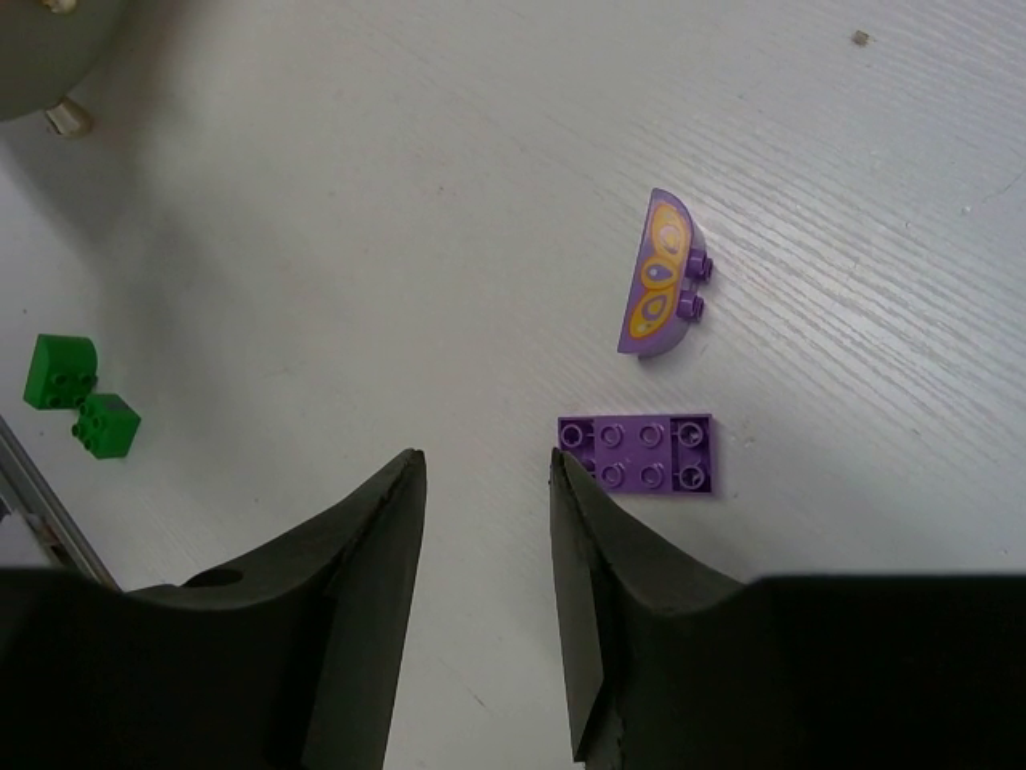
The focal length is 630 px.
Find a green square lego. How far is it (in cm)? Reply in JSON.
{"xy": [61, 369], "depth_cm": 41.5}
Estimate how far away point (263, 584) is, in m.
0.071
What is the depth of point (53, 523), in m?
0.460
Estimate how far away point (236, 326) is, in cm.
37.5
